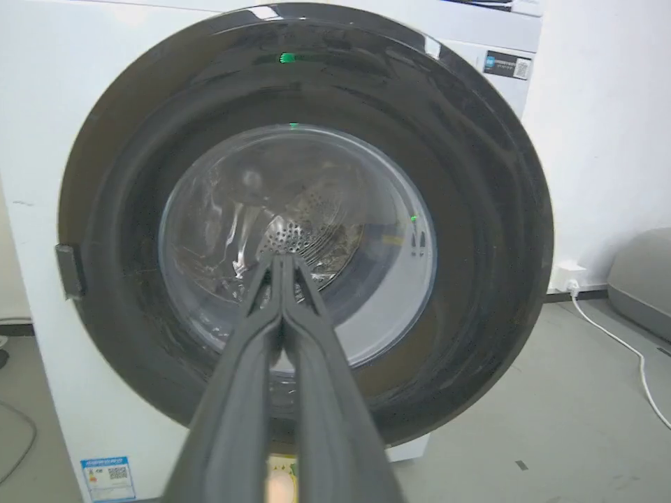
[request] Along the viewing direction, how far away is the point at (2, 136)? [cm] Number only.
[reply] 28.6
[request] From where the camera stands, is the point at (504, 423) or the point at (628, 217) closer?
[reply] point at (504, 423)
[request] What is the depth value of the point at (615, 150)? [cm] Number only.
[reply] 122.6
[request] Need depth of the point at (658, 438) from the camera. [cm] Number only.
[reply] 84.9
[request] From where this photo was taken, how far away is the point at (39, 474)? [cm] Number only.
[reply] 55.2
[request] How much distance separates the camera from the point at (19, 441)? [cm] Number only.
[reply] 59.6
